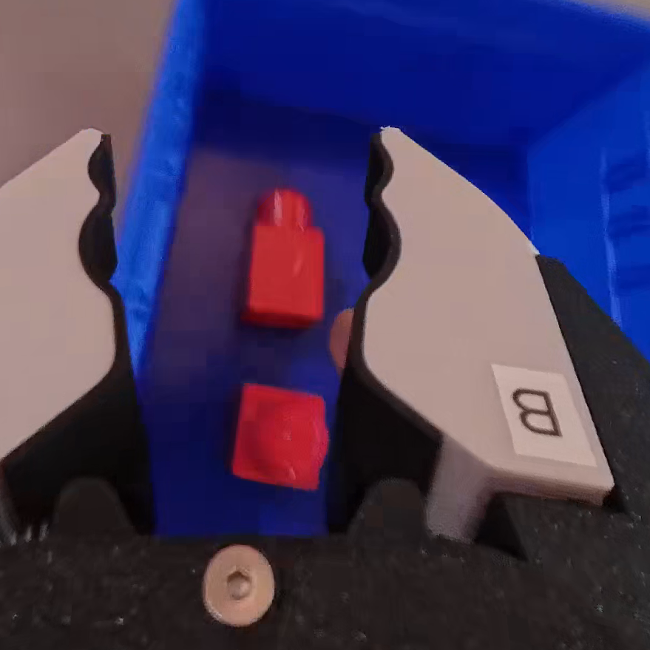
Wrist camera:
Guess how far the spot at x=384, y=102 is from the lens. Answer in cm. 29.6
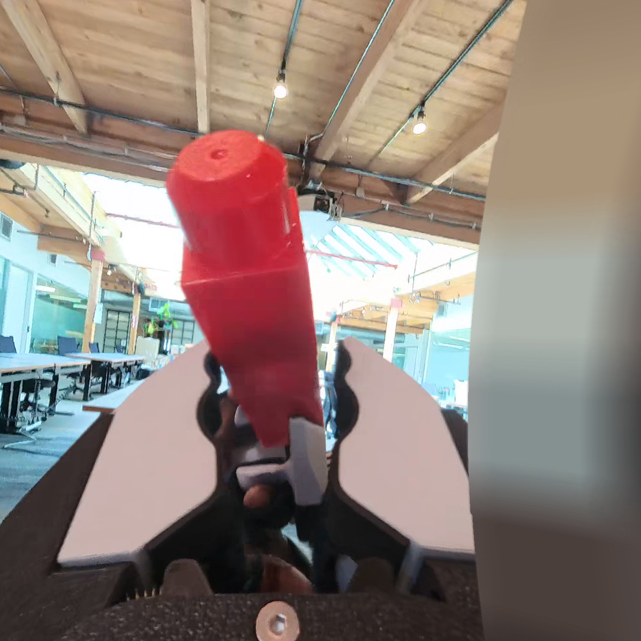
Guess how far the spot at x=166, y=51 is from the lens. Answer in cm. 320.6
